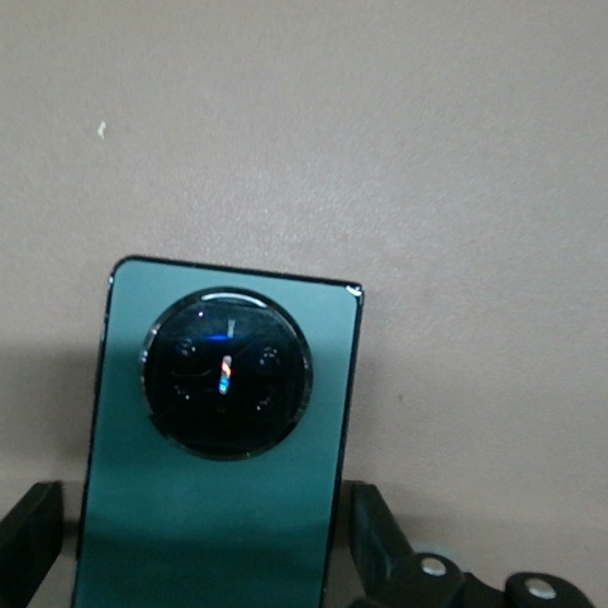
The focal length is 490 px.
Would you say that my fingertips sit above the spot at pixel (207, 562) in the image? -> yes
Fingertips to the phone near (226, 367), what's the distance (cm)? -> about 5.8 cm
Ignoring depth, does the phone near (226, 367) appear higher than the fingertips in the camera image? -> yes
